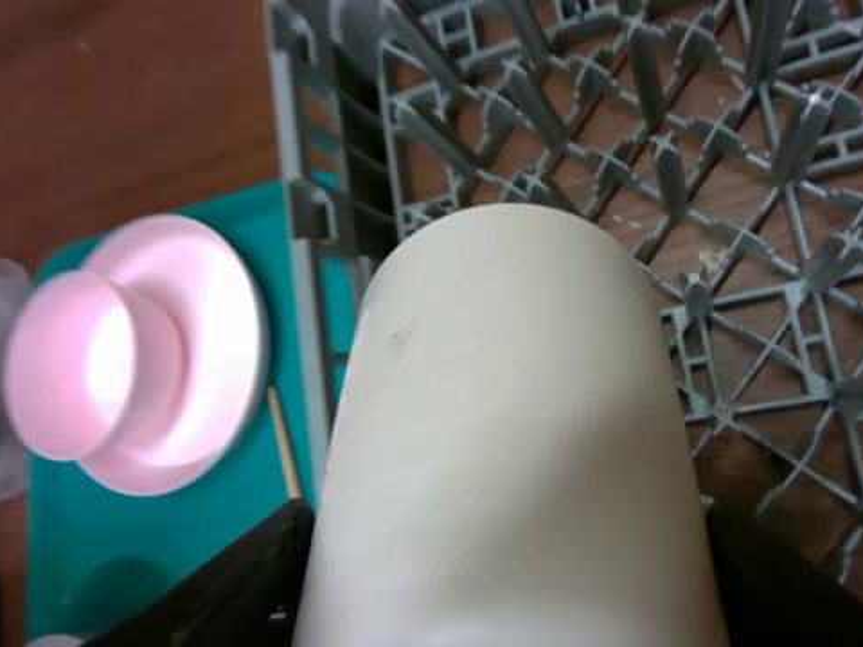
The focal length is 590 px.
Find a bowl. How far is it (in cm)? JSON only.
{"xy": [94, 362], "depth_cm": 40.4}
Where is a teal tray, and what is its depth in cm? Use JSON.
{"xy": [119, 545], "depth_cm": 40.1}
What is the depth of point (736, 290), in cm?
28.7
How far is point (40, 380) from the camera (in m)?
0.389
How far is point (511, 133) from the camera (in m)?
0.341
